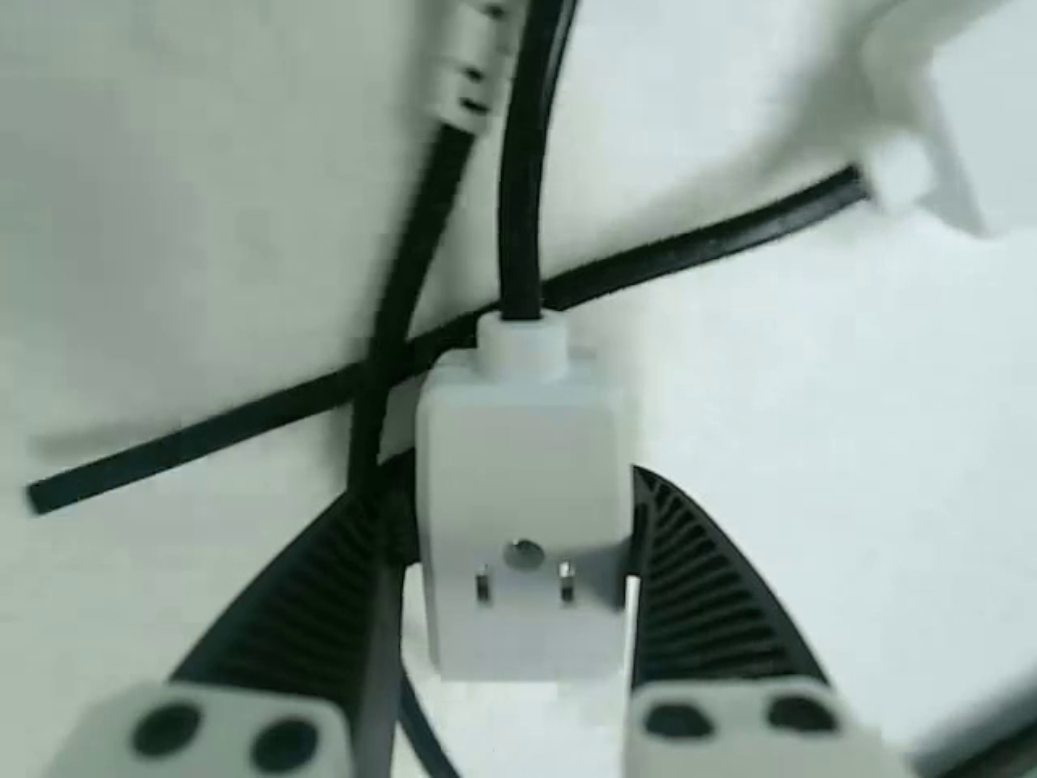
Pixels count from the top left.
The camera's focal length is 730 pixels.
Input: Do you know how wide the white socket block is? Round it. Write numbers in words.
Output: Three centimetres.
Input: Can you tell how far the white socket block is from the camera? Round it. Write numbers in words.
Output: Ten centimetres.
